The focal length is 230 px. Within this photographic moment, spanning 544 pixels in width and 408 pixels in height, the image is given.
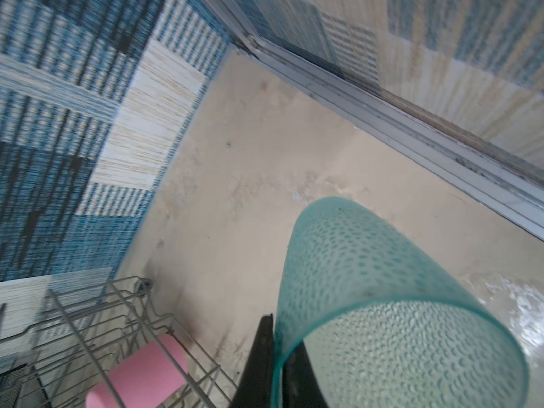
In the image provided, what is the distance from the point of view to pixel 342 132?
1.015ft

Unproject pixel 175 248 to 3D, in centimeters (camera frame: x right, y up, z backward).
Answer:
(-18.7, -8.1, -45.1)

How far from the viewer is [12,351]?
20.04 inches

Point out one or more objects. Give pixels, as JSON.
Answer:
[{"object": "teal cup", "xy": [378, 300]}]

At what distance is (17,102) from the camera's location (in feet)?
0.979

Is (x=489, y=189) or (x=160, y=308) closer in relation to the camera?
(x=489, y=189)

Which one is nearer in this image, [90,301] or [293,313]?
[293,313]

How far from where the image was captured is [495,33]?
0.133m

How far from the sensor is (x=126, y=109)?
1.272 feet

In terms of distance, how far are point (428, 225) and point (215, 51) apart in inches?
17.29

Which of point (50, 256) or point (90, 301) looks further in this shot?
point (90, 301)

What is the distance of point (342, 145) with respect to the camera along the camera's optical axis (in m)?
0.309

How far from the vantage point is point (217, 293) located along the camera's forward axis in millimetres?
396

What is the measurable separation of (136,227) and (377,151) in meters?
0.527

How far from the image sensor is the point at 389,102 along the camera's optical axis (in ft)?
1.044

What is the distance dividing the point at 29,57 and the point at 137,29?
132 mm

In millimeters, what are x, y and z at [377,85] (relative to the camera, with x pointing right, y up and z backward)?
(140, 147, -298)

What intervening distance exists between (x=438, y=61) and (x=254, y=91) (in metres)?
0.265
